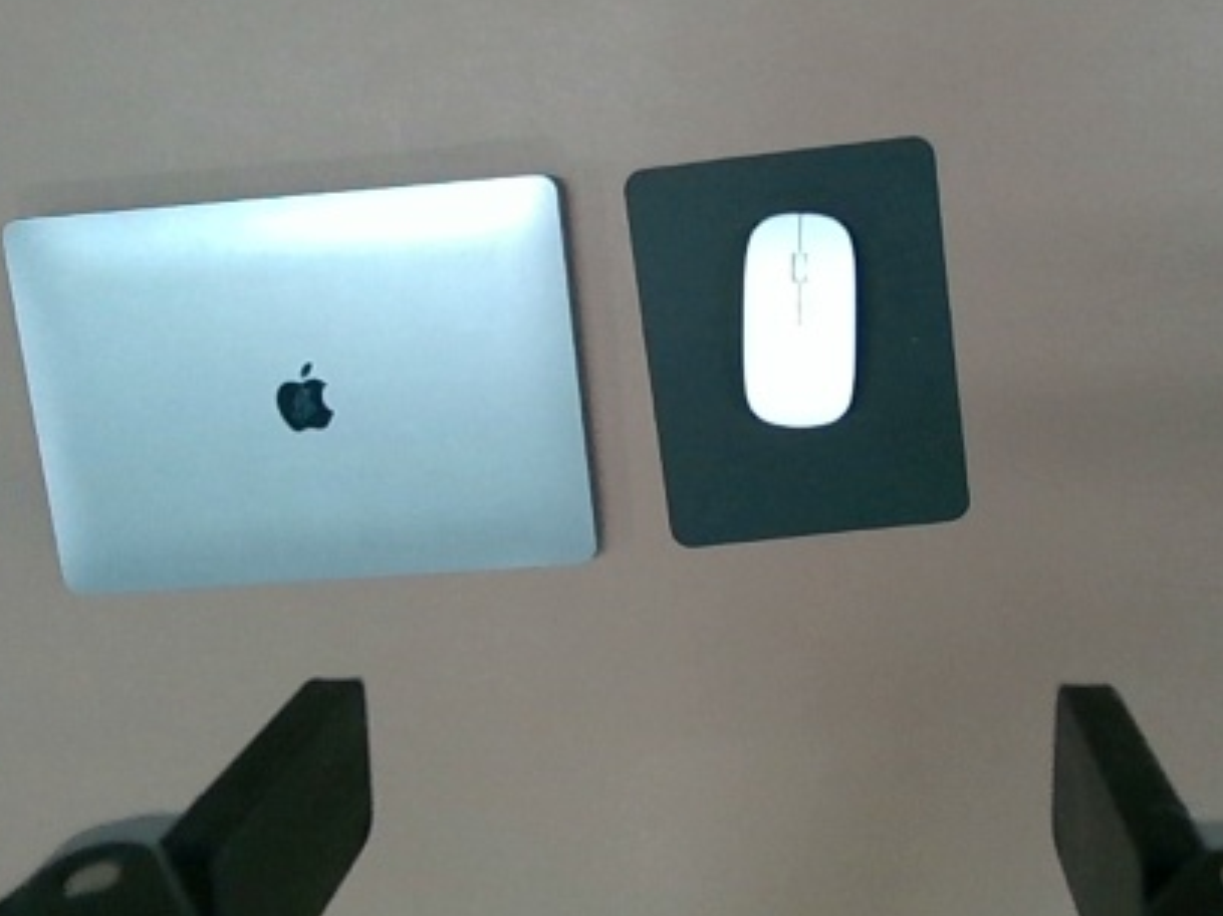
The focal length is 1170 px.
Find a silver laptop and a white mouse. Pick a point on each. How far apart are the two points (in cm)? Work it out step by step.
Silver laptop: at (314, 387), depth ≈ 63.3 cm
White mouse: at (796, 275), depth ≈ 60.9 cm
Offset across the image ≈ 26.9 cm
Depth offset = 63.3 - 60.9 = 2.4 cm
Straight-line distance = √(offset across the image² + depth offset²) = √(26.9² + 2.4²) = 27.0 cm
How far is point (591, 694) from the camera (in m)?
0.661
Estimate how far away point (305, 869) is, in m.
0.135
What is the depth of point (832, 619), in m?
0.651
